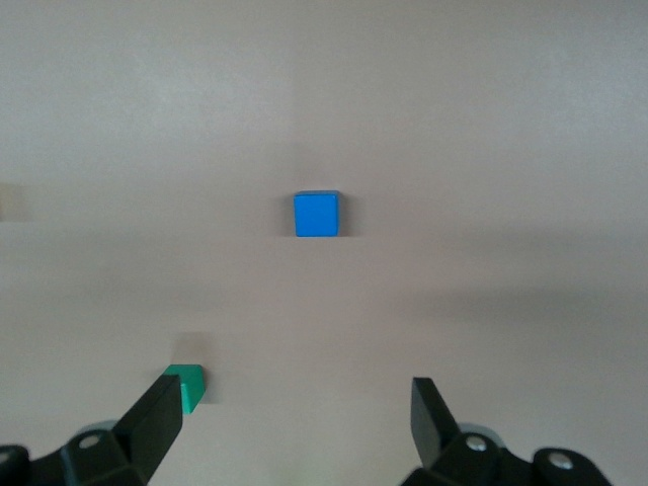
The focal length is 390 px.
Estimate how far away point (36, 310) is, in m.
0.585
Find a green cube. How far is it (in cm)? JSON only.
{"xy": [190, 386], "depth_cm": 55.7}
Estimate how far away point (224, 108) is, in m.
0.486
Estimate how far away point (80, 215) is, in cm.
53.9
